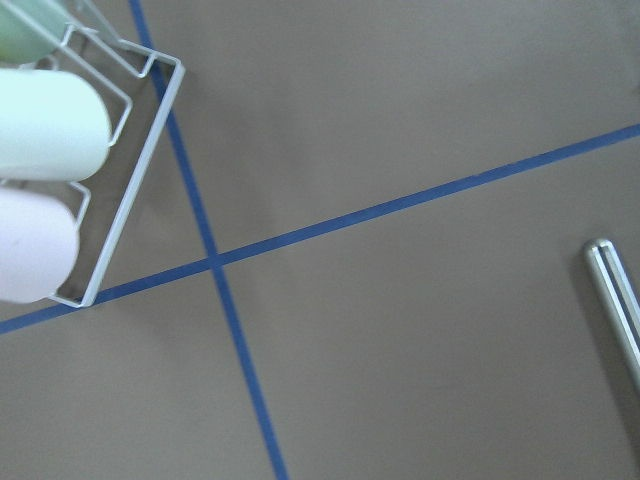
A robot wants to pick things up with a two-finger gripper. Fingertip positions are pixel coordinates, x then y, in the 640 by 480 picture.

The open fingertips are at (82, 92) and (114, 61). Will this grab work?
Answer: Yes

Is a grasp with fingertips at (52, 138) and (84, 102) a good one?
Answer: No

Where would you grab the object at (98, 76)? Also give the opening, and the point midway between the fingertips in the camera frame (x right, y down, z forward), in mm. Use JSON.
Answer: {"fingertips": [[83, 84], [104, 60]], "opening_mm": 28, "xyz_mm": [-198, -149, 405]}

